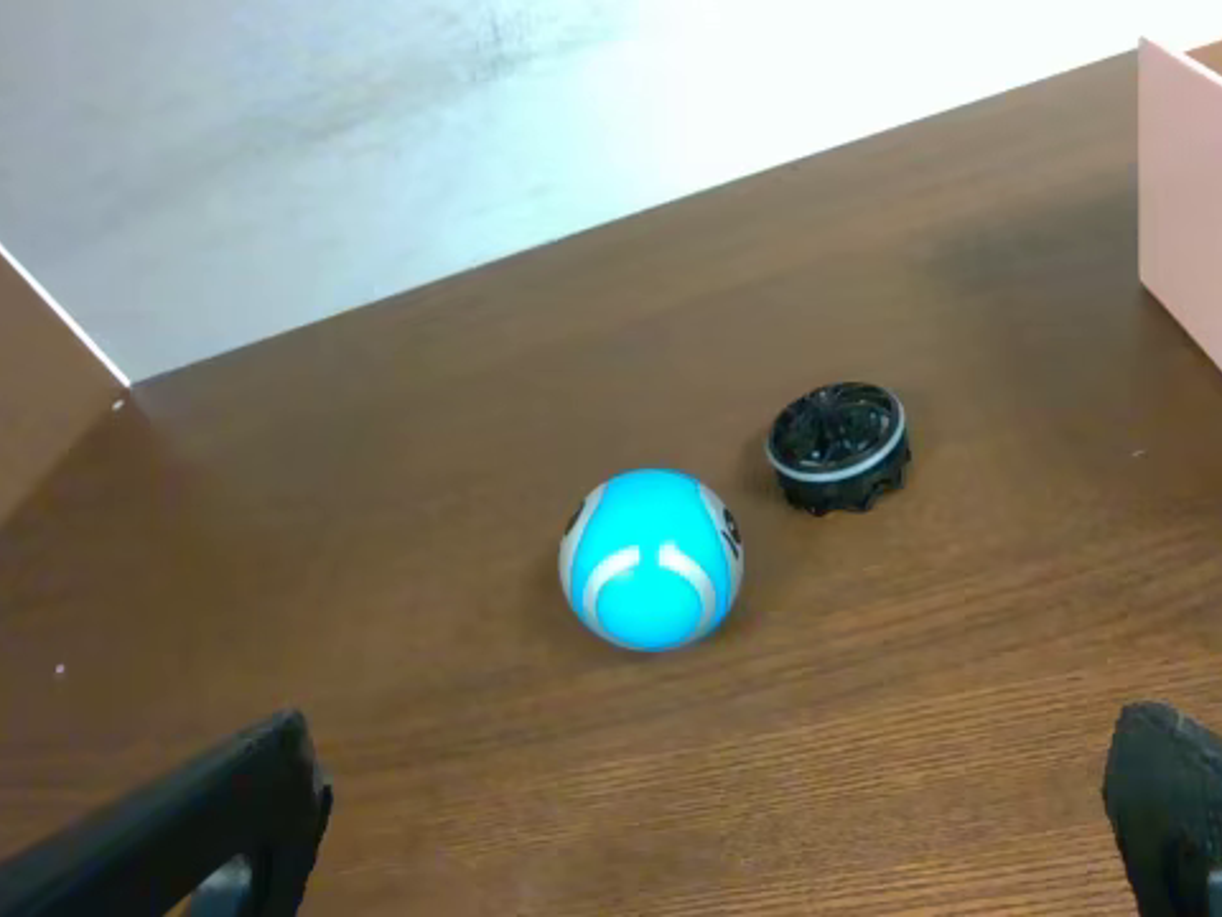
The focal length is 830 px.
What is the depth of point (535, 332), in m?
0.50
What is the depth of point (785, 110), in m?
0.55
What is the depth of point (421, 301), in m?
0.60
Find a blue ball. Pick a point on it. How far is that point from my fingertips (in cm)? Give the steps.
Where the fingertips would meet: pixel (713, 752), depth ≈ 9.5 cm
Blue ball: pixel (650, 543), depth ≈ 25.1 cm
Ahead = object depth − fingertip depth = 25.1 − 9.5 = 15.6 cm
Right of the fingertips ≈ -2.1 cm
Down from the fingertips ≈ -0.8 cm
Total distance = √(ahead² + right² + down²) = √(15.6² + (-2.1)² + (-0.8)²) = 15.8 cm
